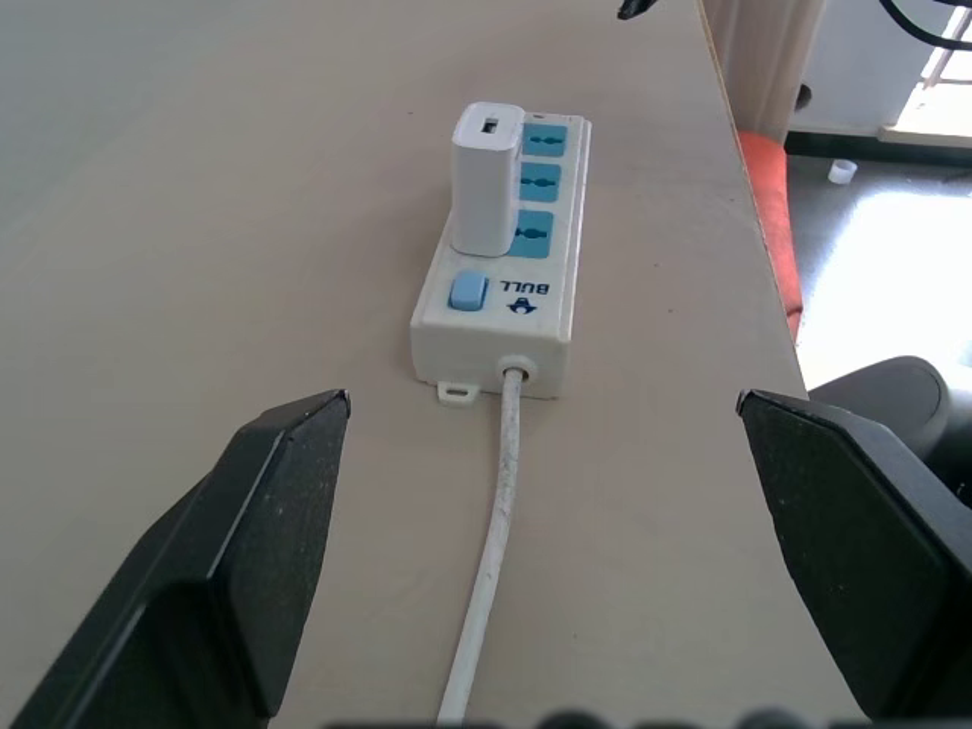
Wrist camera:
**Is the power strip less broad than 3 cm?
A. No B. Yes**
A. No

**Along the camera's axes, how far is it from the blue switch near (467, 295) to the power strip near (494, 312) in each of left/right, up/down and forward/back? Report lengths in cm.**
Right by 0.9 cm, down by 0.5 cm, forward by 0.1 cm

